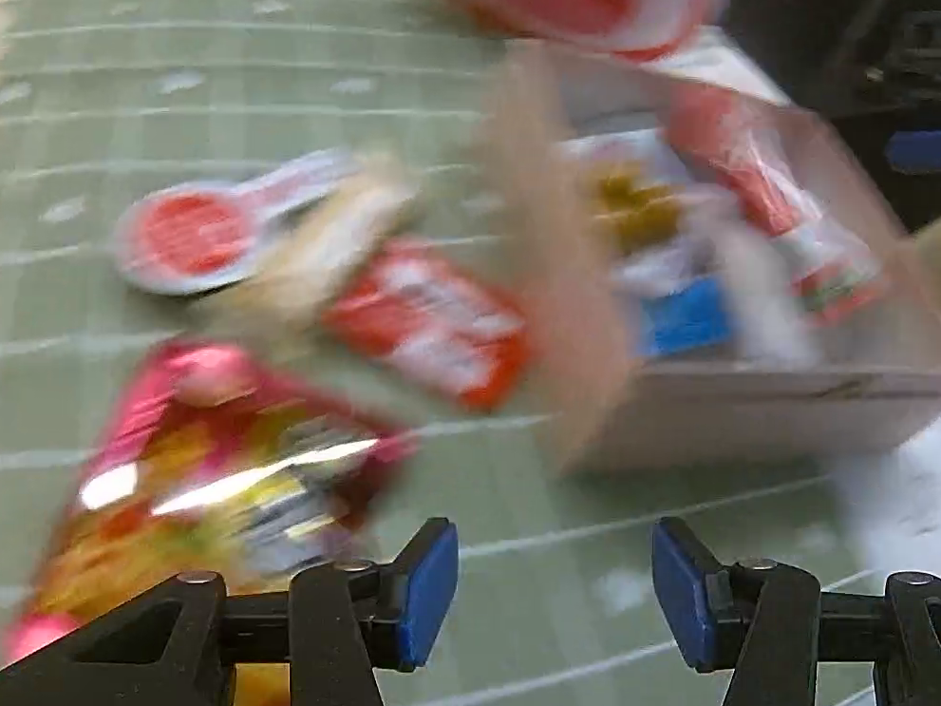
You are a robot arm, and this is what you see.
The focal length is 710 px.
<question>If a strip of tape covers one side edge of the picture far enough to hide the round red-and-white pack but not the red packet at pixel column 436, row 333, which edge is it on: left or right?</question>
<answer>Left</answer>
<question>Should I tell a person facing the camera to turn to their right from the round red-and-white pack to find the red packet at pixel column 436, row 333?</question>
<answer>No</answer>
